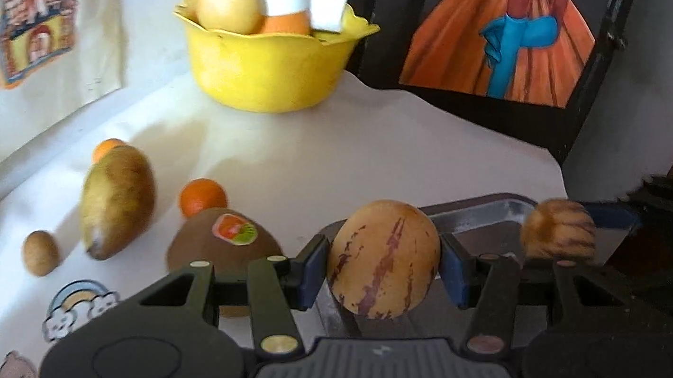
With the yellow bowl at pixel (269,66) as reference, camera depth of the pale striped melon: closer.
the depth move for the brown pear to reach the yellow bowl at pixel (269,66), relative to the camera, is farther
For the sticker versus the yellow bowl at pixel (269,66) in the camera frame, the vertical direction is down.
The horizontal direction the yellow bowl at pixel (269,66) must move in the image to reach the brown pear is left.
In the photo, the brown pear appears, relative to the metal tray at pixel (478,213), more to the left.
